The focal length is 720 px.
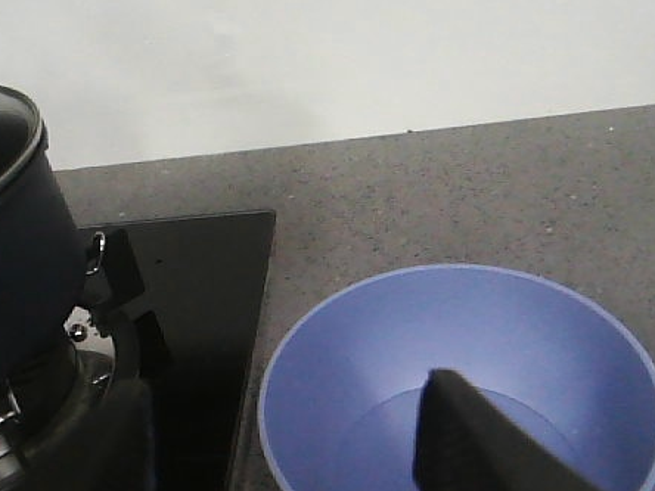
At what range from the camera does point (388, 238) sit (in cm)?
49.0

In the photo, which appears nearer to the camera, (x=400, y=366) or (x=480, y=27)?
(x=400, y=366)

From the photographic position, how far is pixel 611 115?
0.577m

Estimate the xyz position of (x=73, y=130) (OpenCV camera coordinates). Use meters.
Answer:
(-0.217, -0.098, 0.604)

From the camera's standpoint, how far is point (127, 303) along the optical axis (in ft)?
1.526

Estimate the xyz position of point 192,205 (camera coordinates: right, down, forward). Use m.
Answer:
(-0.105, -0.031, 0.553)

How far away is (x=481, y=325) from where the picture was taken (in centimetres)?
35.9

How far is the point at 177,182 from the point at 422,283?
0.286m

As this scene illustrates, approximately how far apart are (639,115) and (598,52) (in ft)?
0.191

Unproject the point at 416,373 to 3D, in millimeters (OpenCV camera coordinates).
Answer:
(46, 66, 375)

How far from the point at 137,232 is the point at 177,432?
19.6 cm

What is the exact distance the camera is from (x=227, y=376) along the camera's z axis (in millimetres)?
401

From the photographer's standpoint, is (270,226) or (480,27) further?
(480,27)

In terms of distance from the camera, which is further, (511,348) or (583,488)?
(511,348)

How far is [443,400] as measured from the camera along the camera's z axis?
0.339 ft

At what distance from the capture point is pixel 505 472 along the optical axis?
8.5cm

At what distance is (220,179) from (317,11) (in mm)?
151

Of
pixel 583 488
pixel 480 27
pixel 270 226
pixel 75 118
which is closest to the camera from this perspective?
pixel 583 488

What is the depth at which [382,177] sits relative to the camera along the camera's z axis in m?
0.547

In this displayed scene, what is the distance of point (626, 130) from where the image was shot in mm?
556

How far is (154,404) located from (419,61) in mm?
334

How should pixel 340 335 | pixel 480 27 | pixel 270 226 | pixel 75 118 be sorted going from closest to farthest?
pixel 340 335
pixel 270 226
pixel 480 27
pixel 75 118

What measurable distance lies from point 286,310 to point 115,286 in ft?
0.347
